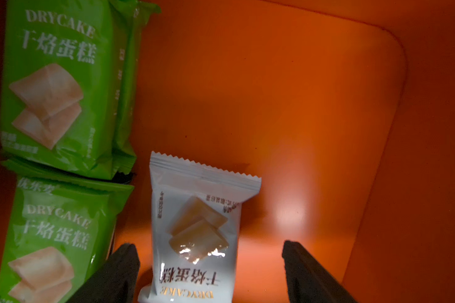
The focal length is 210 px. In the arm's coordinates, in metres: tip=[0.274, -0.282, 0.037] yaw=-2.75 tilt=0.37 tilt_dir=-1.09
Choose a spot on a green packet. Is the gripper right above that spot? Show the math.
Green packet: at (71, 26)
Where the gripper would land: (206, 241)
Gap right in the image ≈ -0.051 m
Gap up in the image ≈ 0.090 m
Image right, in the arm's axes = (cos(yaw), sin(yaw)) = (cos(-2.75), sin(-2.75)) = (-0.924, -0.382)
Image up, in the arm's axes = (-sin(yaw), cos(yaw)) = (0.382, -0.924)
Move = gap right * image right + gap up * image up = -0.051 * (-0.924, -0.382) + 0.090 * (0.382, -0.924) = (0.082, -0.064) m
New position = tip + move = (0.274, -0.282) + (0.082, -0.064) = (0.356, -0.346) m
Length of the move = sqrt(0.082^2 + (-0.064)^2) = 0.104 m
Lined up (within 0.02 m)? 0.104 >= 0.02, so no
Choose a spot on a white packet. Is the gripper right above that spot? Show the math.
White packet: at (199, 193)
Where the gripper would land: (206, 241)
Gap right in the image ≈ -0.003 m
Gap up in the image ≈ 0.023 m
Image right, in the arm's axes = (cos(yaw), sin(yaw)) = (cos(-2.75), sin(-2.75)) = (-0.924, -0.382)
Image up, in the arm's axes = (-sin(yaw), cos(yaw)) = (0.382, -0.924)
Move = gap right * image right + gap up * image up = -0.003 * (-0.924, -0.382) + 0.023 * (0.382, -0.924) = (0.012, -0.020) m
New position = tip + move = (0.274, -0.282) + (0.012, -0.020) = (0.286, -0.302) m
Length of the move = sqrt(0.012^2 + (-0.020)^2) = 0.023 m
Lined up (within 0.02 m)? 0.023 >= 0.02, so no
